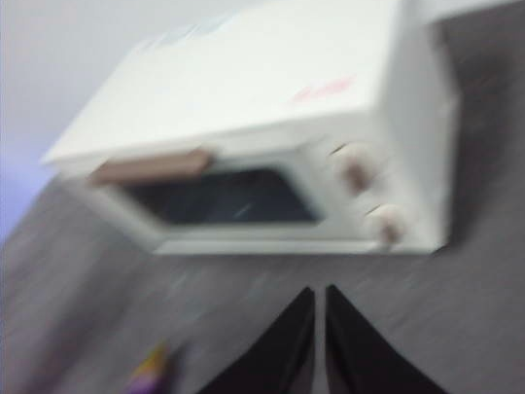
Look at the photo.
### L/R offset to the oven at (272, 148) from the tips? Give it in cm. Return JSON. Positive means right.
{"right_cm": -3.5}

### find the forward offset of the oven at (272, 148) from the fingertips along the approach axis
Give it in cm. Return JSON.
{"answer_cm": 21.9}

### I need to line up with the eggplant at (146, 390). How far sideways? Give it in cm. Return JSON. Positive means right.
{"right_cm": -17.0}

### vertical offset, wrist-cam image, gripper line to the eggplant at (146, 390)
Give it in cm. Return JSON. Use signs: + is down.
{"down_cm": 26.7}

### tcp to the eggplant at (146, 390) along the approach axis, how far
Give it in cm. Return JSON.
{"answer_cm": 23.3}

